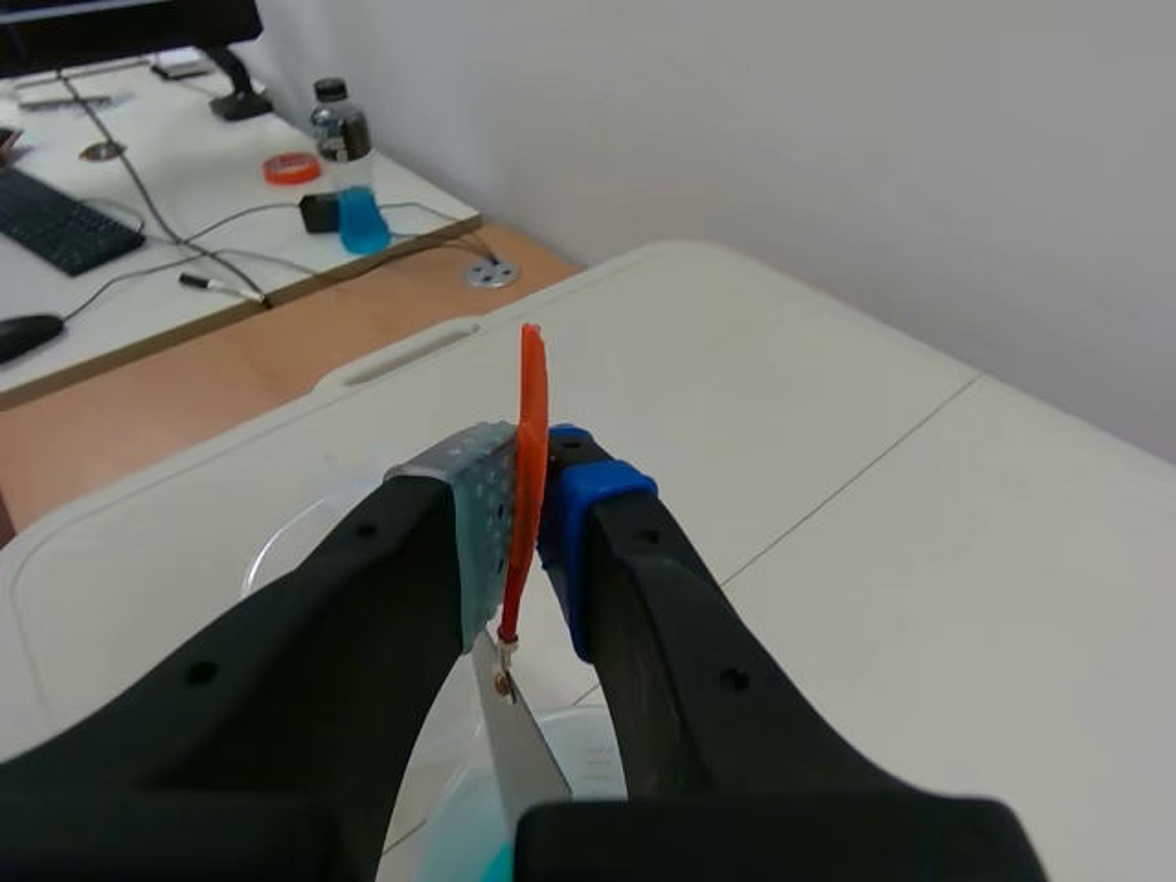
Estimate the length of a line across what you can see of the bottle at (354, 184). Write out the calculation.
True span ≈ 22.7 cm
Edges: (328, 79), (371, 252)
Span in pixels = √((371 − 328)² + (252 − 79)²) = 178 px
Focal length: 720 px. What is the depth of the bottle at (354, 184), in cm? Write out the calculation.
Depth = focal length × true span / span in pixels = 720 × 22.7 / 178 = 91.8 cm
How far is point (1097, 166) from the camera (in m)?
0.50
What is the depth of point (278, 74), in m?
1.46
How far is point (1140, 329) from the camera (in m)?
0.53
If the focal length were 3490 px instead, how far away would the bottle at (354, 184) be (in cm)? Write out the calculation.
Depth = focal length × true span / span in pixels = 3490 × 22.7 / 178 = 445.1 cm
